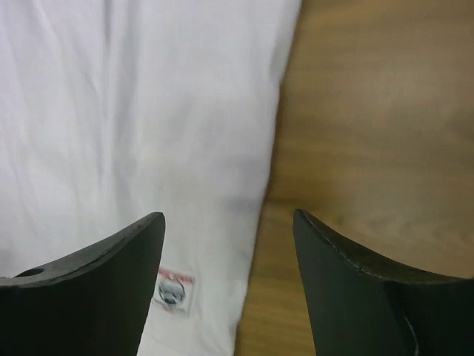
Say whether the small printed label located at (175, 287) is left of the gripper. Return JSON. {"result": true}
